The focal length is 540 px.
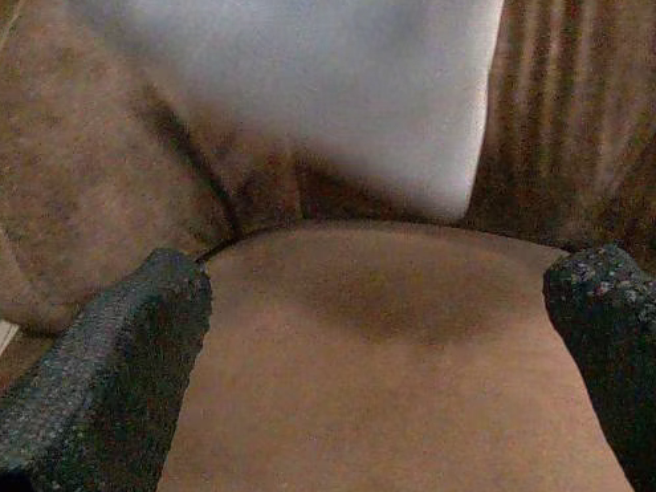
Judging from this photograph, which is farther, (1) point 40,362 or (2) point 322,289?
(2) point 322,289

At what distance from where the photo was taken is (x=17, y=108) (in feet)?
1.25

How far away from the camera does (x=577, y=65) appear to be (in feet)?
1.57

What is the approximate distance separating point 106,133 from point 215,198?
0.13 metres

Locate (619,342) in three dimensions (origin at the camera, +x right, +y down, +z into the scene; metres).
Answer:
(0.044, 0.015, 0.081)

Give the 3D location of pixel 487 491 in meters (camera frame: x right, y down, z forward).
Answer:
(0.108, 0.166, 0.364)

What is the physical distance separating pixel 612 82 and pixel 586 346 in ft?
1.54

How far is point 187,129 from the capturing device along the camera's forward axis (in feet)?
1.57

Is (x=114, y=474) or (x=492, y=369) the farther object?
(x=492, y=369)

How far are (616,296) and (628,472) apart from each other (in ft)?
0.09

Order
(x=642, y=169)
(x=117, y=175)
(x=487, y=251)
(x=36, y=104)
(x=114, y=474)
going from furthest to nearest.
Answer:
1. (x=487, y=251)
2. (x=642, y=169)
3. (x=117, y=175)
4. (x=36, y=104)
5. (x=114, y=474)

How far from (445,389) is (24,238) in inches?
13.50

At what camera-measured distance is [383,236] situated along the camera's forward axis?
57.9 centimetres

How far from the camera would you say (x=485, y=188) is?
0.55 m

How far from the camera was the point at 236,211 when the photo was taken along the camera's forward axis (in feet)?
1.82

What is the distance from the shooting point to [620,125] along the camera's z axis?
48.5 centimetres

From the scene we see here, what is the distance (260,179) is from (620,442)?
48.9cm

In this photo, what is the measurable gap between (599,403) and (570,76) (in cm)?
47.0

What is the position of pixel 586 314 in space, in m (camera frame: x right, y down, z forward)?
(0.044, 0.012, 0.090)

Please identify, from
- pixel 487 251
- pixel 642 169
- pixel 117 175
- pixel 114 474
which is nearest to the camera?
pixel 114 474

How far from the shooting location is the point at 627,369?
0.260 ft

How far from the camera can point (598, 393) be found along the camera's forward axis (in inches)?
3.50
